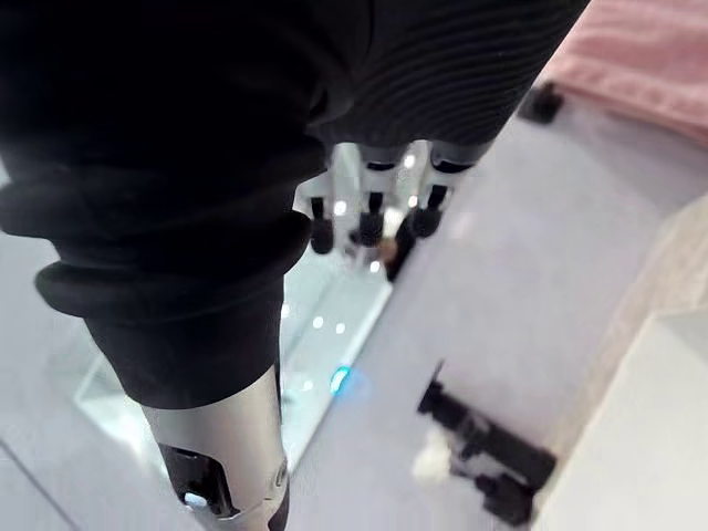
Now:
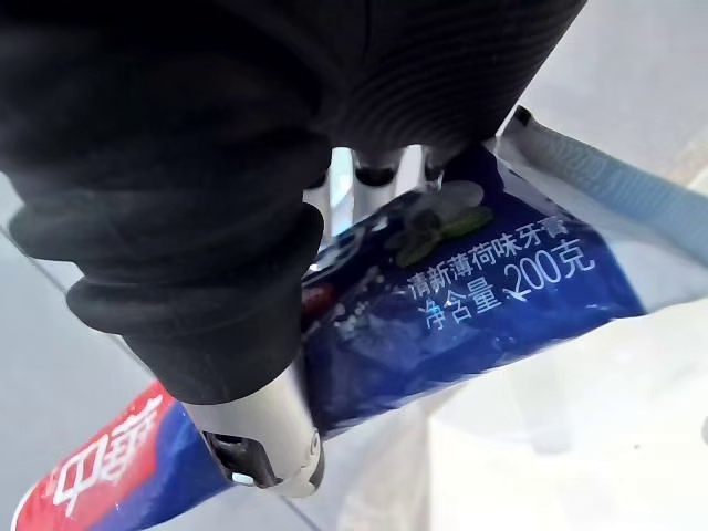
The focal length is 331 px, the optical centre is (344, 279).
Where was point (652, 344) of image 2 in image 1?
out of view
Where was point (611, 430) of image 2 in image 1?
out of view
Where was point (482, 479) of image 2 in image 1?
out of view
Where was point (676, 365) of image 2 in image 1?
out of view
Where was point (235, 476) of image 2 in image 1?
on the gripper
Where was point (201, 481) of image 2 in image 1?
out of view
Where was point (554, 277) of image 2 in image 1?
out of view
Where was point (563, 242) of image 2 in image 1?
out of view
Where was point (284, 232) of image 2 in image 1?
on the gripper
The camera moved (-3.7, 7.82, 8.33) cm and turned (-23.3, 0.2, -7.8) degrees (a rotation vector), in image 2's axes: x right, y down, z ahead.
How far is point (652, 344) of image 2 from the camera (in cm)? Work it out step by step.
In image 1: out of view, so can't triangulate
Depth ~ 28.2 cm
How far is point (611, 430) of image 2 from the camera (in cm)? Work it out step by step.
In image 1: out of view, so can't triangulate
Depth ~ 29.6 cm
